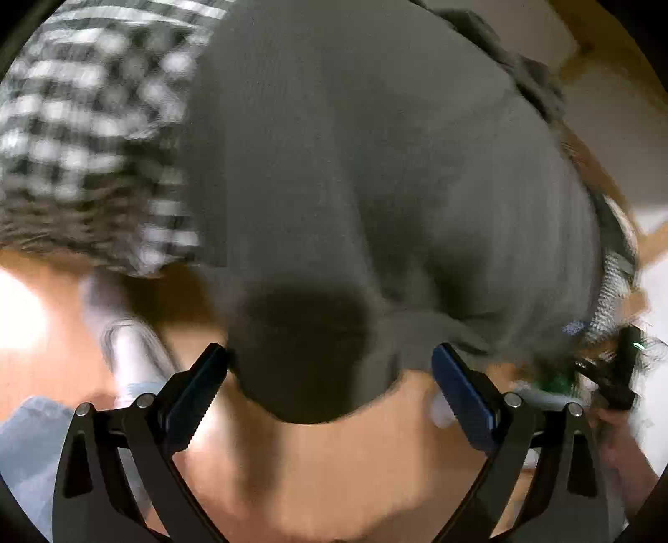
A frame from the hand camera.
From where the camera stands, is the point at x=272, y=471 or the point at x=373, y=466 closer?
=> The point at x=272, y=471
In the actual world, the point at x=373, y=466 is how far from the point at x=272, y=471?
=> Roughly 177 mm
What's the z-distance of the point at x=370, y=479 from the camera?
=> Roughly 341 mm
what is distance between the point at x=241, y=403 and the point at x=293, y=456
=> Roughly 116 mm
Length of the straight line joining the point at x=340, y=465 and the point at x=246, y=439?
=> Roughly 158 mm
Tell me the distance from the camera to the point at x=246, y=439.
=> Roughly 308 mm
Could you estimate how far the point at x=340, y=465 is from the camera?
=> Roughly 339 mm
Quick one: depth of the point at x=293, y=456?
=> Roughly 321 mm
